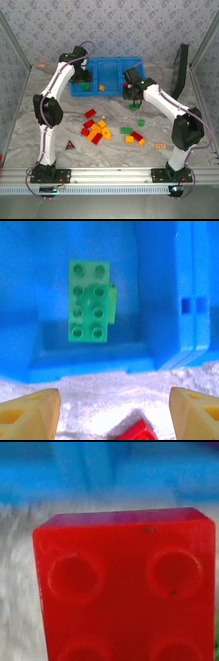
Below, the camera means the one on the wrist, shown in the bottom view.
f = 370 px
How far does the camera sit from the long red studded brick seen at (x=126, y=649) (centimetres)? 6.3 cm
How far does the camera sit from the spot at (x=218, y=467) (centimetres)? 17.9 cm
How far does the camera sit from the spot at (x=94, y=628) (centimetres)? 6.3 cm
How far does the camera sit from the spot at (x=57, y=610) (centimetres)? 6.2 cm
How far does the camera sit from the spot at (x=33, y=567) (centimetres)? 24.9 cm
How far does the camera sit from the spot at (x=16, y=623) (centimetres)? 24.7 cm
